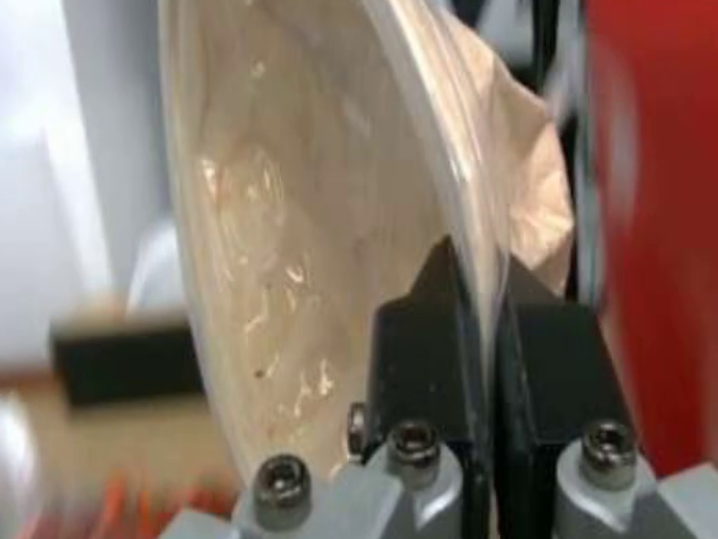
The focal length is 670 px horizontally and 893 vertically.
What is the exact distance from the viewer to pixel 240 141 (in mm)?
208

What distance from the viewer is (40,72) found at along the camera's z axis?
762 millimetres

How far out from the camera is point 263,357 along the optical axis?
0.211 metres

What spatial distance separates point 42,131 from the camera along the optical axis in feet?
2.573

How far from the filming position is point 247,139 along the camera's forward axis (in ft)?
0.678

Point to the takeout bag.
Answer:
(717, 178)

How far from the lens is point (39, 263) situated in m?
0.835

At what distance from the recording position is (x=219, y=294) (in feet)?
0.707
